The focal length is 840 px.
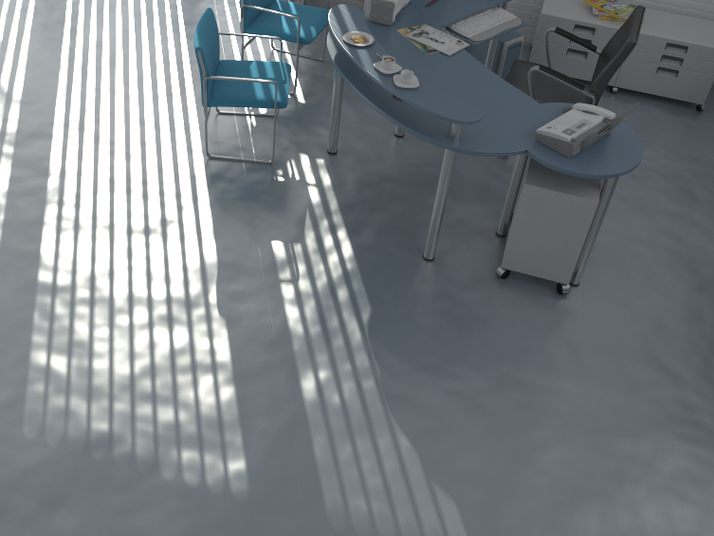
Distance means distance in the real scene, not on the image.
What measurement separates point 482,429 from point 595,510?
21.8 inches

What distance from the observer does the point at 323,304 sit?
4114mm

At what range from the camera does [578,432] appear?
3693mm

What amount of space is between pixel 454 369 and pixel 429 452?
1.62ft

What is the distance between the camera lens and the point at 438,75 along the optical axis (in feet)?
14.3

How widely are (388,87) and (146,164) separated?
1.63 meters

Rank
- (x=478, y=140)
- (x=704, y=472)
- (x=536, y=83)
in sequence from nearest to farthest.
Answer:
1. (x=704, y=472)
2. (x=478, y=140)
3. (x=536, y=83)

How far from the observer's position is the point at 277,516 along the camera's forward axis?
3.24m

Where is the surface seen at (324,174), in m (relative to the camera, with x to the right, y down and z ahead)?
(-0.19, -0.55, 4.91)

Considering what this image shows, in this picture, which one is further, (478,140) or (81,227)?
(81,227)

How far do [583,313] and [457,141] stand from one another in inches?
43.6

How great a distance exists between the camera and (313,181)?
4.85 m

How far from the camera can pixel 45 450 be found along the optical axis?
3.35 m

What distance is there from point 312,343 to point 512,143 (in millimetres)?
1325

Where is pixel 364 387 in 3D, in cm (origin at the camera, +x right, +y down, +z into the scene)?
(3, 53, 376)

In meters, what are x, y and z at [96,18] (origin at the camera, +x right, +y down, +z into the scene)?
(-1.90, -1.82, 6.06)

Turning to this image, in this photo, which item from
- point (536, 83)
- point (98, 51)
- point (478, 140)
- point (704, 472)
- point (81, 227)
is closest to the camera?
point (704, 472)

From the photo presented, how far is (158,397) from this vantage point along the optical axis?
11.8 feet

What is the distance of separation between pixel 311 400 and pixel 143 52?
321 cm

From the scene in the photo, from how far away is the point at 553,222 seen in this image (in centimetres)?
408

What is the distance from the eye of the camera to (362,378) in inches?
149

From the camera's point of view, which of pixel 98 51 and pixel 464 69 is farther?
pixel 98 51

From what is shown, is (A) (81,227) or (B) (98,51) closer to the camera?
(A) (81,227)
